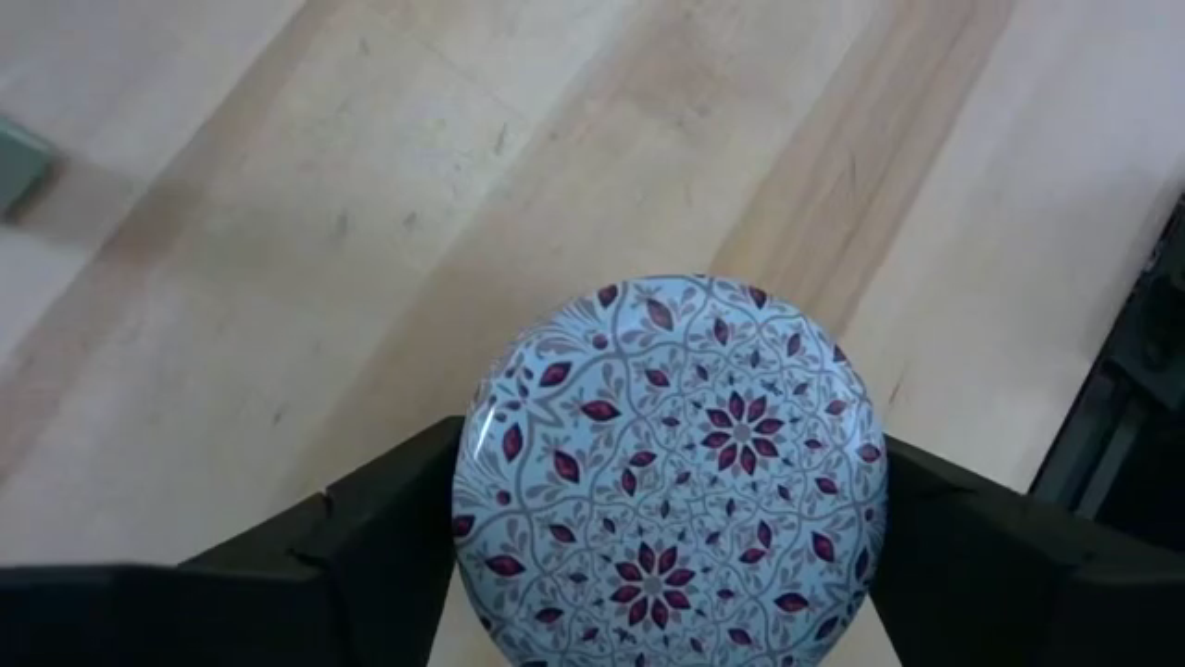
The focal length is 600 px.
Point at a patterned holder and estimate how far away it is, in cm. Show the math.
Location: (669, 482)
Edges: (456, 471), (885, 471)
Size in the image = 885 - 456 = 429 px
Physical size ≈ 6.0 cm
Distance from the camera = focal length * physical size / size in the image = 600 * 6.0 / 429 = 8.4 cm
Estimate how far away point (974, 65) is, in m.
0.148
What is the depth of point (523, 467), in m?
0.079
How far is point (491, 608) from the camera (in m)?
0.078
